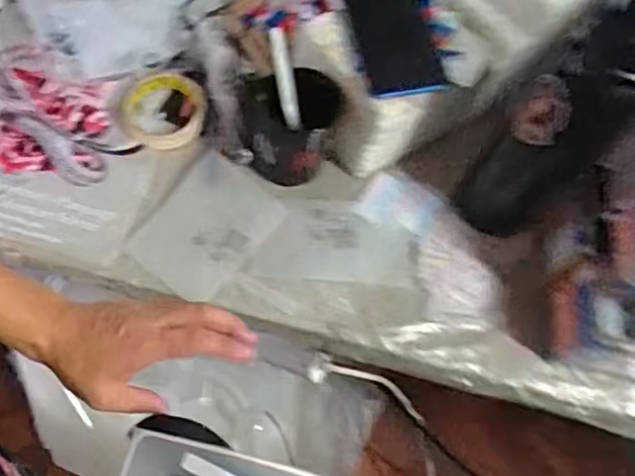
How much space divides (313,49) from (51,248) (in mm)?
331

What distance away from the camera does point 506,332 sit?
68.8 cm

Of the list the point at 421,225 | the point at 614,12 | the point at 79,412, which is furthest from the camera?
the point at 79,412

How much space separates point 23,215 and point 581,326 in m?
0.553

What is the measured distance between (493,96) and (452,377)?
28.6 centimetres

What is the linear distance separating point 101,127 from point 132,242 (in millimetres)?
168

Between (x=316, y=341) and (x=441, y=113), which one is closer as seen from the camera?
(x=316, y=341)

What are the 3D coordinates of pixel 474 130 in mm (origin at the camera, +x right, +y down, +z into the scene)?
(154, -111, 727)

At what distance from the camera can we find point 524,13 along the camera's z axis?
0.689m

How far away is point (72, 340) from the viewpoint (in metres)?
0.440

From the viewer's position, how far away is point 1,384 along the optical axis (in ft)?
4.005

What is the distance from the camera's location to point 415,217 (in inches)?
28.11

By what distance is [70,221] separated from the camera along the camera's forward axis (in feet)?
2.080

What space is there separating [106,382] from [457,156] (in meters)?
0.454

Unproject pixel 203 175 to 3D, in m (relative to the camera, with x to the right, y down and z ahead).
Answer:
(-0.128, -0.069, 0.688)

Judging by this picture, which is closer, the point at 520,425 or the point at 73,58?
the point at 73,58

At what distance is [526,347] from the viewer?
2.168ft

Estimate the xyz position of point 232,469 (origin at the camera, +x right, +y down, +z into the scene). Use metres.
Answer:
(-0.060, 0.163, 0.433)

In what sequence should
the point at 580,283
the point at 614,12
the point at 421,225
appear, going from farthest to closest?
1. the point at 421,225
2. the point at 580,283
3. the point at 614,12

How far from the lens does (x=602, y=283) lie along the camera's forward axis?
630 millimetres

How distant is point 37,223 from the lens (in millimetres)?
622

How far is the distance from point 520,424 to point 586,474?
14.3 cm

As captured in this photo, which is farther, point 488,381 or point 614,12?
point 488,381
